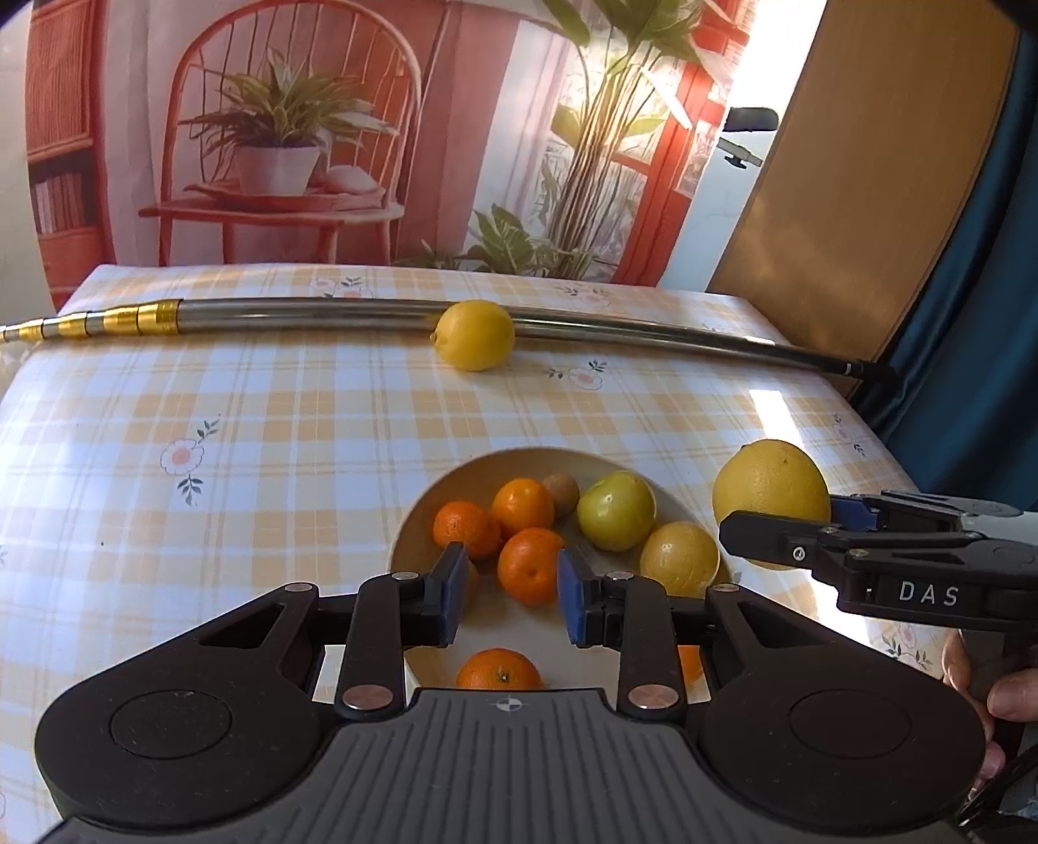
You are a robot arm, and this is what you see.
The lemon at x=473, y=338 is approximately 2.4 inches in width.
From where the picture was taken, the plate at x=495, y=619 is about 9.4 inches away.
